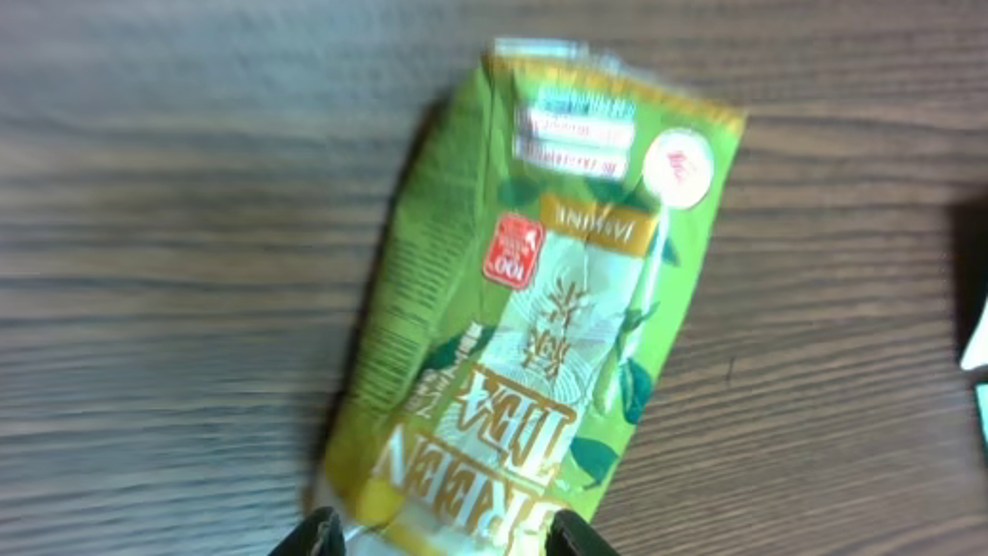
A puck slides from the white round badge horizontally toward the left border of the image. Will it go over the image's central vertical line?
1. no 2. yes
2.
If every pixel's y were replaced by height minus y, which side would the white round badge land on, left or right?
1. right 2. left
1.
